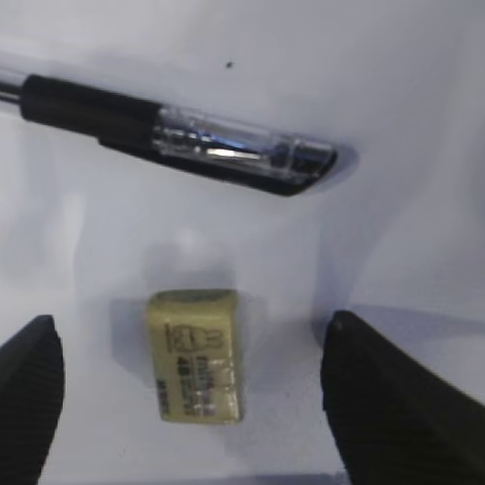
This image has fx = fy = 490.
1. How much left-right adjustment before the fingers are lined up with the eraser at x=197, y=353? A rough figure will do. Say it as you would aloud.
Two millimetres to the right.
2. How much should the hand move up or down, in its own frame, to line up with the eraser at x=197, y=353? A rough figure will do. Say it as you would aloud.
Five millimetres down.
